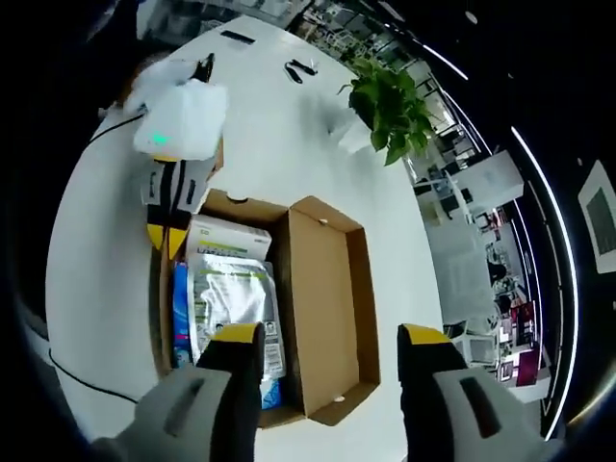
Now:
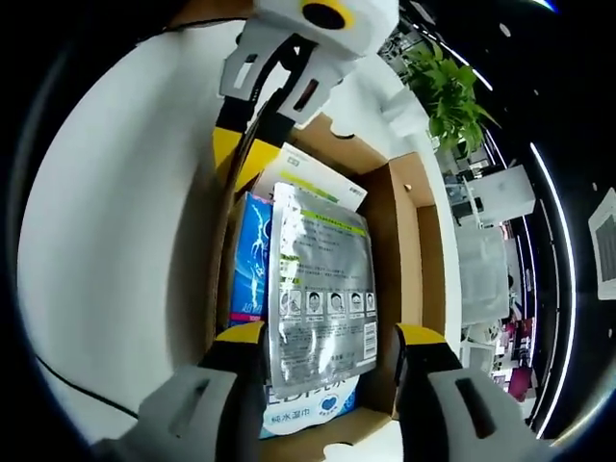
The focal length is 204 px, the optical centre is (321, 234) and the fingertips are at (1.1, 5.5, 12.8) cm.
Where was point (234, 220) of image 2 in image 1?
[171, 279]
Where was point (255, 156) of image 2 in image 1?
[173, 238]
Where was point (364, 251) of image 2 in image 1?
[263, 290]
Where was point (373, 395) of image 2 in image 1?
[291, 397]
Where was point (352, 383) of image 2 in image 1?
[267, 386]
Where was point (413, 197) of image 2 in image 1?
[335, 227]
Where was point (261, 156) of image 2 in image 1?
[176, 237]
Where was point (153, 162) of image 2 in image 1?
[124, 234]
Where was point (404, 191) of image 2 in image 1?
[319, 225]
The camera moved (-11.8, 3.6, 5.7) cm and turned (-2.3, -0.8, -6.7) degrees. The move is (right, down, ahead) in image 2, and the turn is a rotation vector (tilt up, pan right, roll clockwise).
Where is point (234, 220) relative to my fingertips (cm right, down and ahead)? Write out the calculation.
In image 1: (171, 279)
Lens distortion: too large to triangulate
Depth ~ 13.9 cm
Right of the camera ~ -6.3 cm
Down from the camera ~ -1.0 cm
Offset = (right, down, depth) - fingertips = (-6.3, -1.0, 13.9) - (1.1, 5.5, 12.8) = (-7.4, -6.5, 1.1) cm
Would the fingertips close on that exact spot? no
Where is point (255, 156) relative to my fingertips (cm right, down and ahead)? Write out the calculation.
In image 1: (173, 238)
Lens distortion: too large to triangulate
Depth ~ 13.4 cm
Right of the camera ~ -4.7 cm
Down from the camera ~ -5.6 cm
Offset = (right, down, depth) - fingertips = (-4.7, -5.6, 13.4) - (1.1, 5.5, 12.8) = (-5.8, -11.1, 0.6) cm
Would the fingertips close on that exact spot? no
